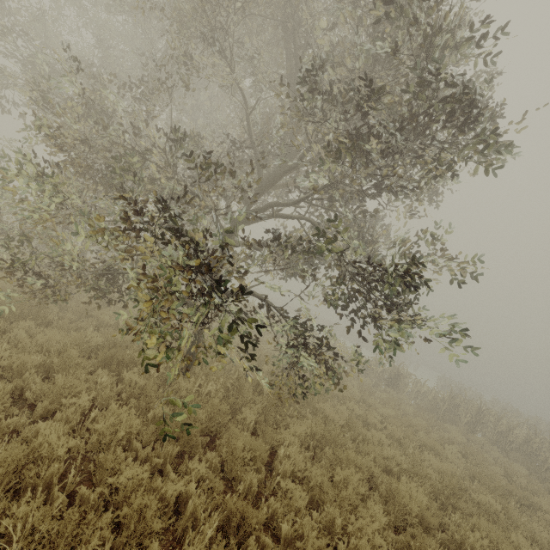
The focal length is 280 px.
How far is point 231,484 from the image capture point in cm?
454

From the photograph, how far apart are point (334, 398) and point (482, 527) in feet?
17.9

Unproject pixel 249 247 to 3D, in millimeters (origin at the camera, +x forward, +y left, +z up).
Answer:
(5035, 464, 511)

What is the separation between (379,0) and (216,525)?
278 inches

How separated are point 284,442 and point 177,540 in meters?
2.95

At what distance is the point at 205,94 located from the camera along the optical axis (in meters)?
11.9

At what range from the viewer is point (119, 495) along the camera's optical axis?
3.38 m

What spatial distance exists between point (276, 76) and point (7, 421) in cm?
979

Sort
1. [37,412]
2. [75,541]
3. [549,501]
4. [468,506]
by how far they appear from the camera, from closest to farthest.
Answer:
1. [75,541]
2. [37,412]
3. [468,506]
4. [549,501]

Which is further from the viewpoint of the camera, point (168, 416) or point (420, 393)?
point (420, 393)

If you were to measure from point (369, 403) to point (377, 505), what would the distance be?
675cm

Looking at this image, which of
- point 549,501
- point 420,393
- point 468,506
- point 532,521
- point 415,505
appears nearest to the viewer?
point 415,505

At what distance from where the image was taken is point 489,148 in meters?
3.63

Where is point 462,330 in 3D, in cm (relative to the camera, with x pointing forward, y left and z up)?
(388, -265, -78)

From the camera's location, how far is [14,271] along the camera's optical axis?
5.86 metres

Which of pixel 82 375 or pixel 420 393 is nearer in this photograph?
pixel 82 375

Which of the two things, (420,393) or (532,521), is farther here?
(420,393)

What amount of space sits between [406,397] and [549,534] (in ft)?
26.5

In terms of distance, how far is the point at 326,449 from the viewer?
6.22 meters

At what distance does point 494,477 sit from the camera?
8445 millimetres

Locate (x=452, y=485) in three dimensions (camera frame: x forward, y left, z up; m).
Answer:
(6.30, -4.07, -4.82)

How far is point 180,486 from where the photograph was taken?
3.75 m
